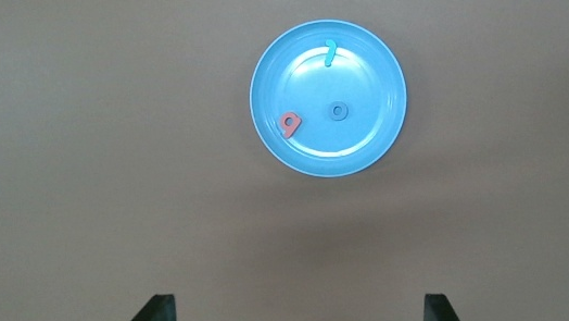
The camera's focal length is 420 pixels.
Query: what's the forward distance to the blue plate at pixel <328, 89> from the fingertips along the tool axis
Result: 39.3 centimeters
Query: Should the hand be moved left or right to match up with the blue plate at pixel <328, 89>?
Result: right
